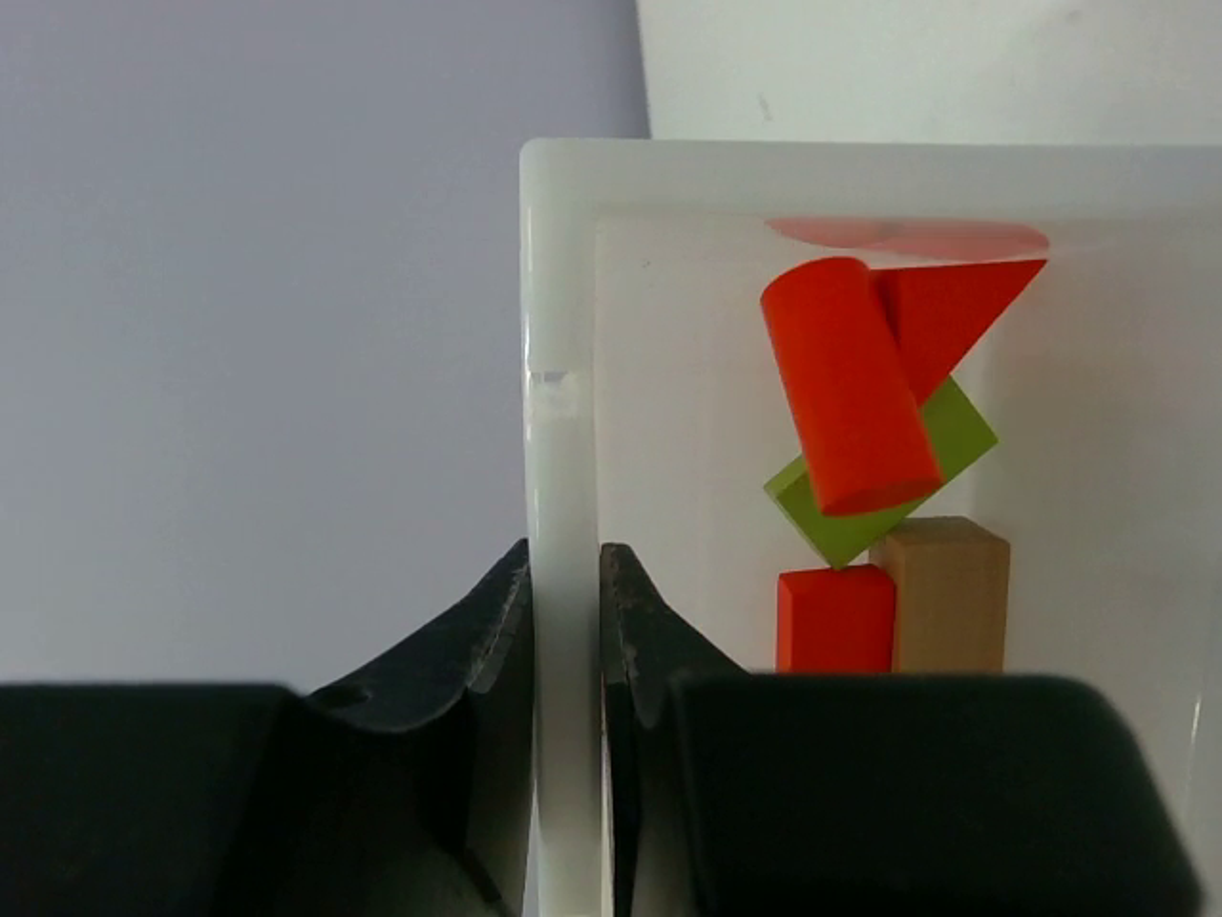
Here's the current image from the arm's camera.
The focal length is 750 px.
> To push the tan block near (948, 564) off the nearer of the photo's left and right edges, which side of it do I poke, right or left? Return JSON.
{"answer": "left"}
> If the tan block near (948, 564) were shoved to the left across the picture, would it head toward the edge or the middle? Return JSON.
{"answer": "the middle"}
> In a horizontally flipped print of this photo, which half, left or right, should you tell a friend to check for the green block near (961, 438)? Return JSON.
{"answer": "left"}
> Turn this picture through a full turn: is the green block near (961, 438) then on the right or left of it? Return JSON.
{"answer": "right"}
